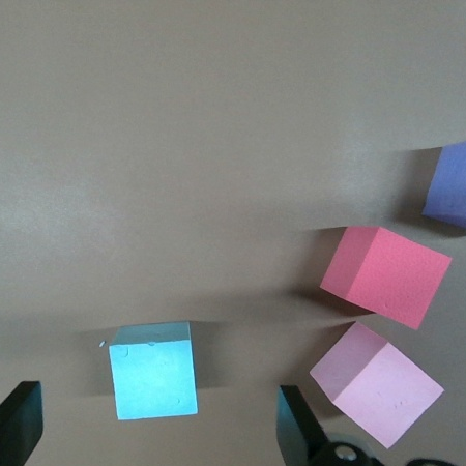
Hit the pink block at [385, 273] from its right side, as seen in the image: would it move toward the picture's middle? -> yes
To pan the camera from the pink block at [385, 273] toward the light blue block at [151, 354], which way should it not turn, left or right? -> right
